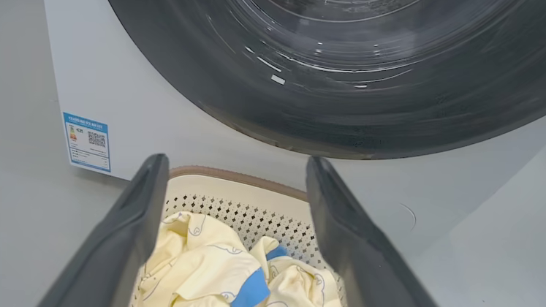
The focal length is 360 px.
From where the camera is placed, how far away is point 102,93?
0.429 meters

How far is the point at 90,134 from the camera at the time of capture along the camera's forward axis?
484mm

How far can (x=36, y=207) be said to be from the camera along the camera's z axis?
50.8 centimetres

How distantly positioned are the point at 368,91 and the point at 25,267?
47.7 centimetres

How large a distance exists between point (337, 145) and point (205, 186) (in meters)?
0.181

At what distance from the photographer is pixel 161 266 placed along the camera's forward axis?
1.485 ft

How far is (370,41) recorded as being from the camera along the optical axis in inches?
15.08

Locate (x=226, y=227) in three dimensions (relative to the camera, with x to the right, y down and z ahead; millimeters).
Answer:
(-64, 101, 500)

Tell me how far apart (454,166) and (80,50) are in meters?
0.469

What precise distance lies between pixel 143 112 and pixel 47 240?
0.231m

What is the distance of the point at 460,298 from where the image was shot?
24.31 inches

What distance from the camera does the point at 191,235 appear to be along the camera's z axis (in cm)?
47.3

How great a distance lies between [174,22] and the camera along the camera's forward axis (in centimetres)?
32.7

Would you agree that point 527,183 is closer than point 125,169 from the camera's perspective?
No

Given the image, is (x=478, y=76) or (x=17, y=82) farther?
(x=17, y=82)

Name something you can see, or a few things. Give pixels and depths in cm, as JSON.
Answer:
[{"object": "washing machine door", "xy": [148, 26], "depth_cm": 32.8}]

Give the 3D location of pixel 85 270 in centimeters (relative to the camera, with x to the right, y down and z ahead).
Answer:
(-3.7, 2.3, 7.0)

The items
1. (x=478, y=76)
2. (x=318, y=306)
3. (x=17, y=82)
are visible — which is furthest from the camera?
(x=17, y=82)
